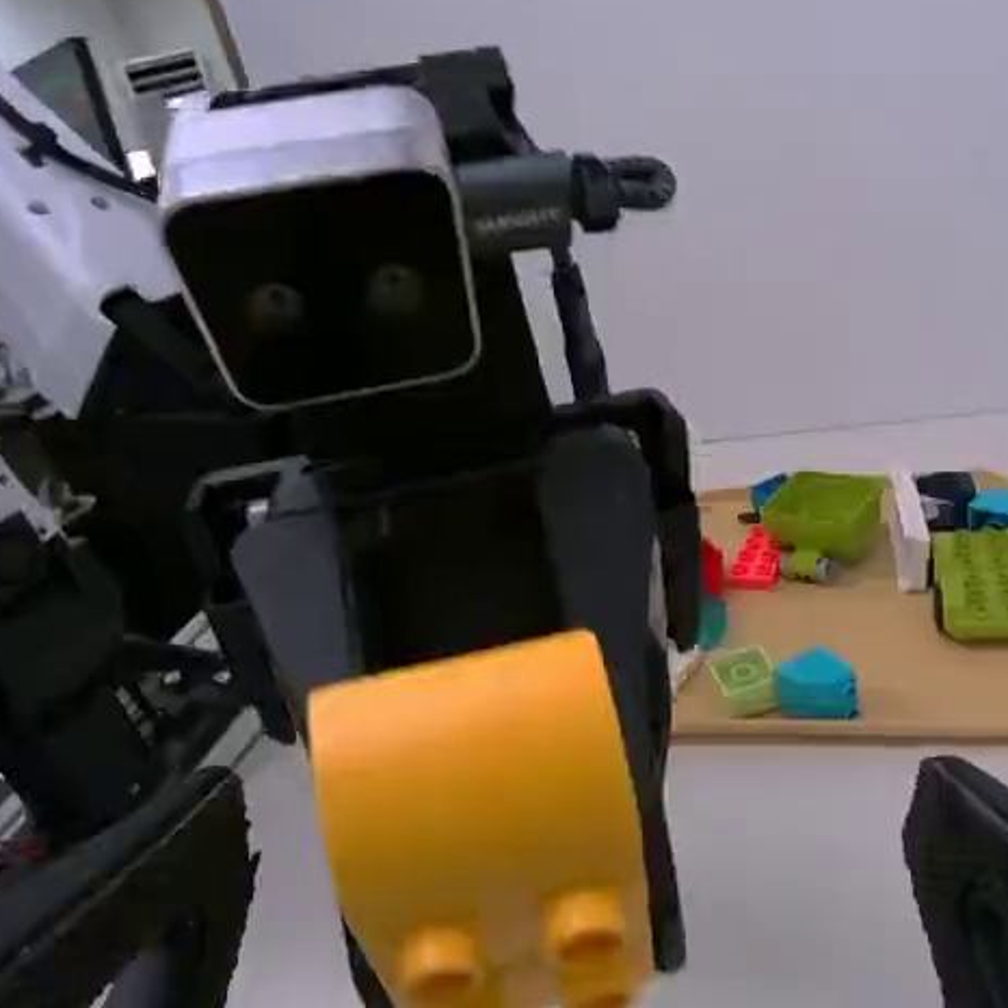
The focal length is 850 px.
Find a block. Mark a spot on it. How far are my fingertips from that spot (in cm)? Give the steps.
Where the fingertips would meet: pixel (582, 810), depth ≈ 9.5 cm
Block: pixel (743, 682), depth ≈ 46.3 cm
Forward = object depth − fingertip depth = 46.3 − 9.5 = 36.8 cm
Right of the fingertips ≈ 9.0 cm
Down from the fingertips ≈ 6.5 cm
Distance = √(forward² + right² + down²) = √(36.8² + 9.0² + 6.5²) = 38.4 cm
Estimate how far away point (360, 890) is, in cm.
8.5
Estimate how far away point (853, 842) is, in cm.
38.7
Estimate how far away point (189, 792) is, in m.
0.084
